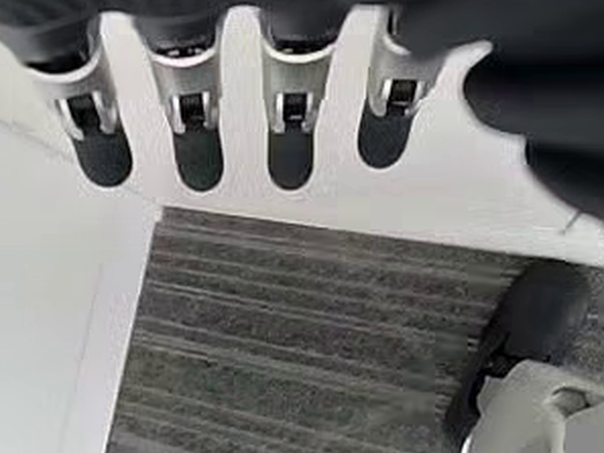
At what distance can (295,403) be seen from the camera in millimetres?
681

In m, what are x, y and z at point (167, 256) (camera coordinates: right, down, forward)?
(-0.163, 0.037, 0.761)

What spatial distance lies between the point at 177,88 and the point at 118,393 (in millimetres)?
660

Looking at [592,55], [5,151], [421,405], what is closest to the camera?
[592,55]

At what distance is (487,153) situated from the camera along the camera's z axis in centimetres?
46.1

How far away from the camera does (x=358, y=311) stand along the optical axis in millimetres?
675

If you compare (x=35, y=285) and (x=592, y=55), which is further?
(x=35, y=285)

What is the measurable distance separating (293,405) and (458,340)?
0.624 feet

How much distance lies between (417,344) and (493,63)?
604 mm

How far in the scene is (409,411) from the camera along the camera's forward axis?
0.643 meters

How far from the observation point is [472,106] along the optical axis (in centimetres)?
7.7

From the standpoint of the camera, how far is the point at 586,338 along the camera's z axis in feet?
1.981

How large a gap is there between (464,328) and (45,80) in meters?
0.567

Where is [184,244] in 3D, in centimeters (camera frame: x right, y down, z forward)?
(-14.3, 2.2, 75.6)

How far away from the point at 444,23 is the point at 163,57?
0.101 meters

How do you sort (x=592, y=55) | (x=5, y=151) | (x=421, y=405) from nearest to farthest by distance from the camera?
(x=592, y=55) → (x=5, y=151) → (x=421, y=405)

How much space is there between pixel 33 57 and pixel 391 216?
1.781 ft

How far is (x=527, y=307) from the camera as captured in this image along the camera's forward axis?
604 mm

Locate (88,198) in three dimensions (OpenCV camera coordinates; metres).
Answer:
(-0.196, -0.026, 0.579)

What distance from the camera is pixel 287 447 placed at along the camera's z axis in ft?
2.217

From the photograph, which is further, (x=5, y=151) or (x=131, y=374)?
(x=131, y=374)

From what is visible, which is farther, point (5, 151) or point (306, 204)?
point (306, 204)

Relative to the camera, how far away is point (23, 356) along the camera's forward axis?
0.542m
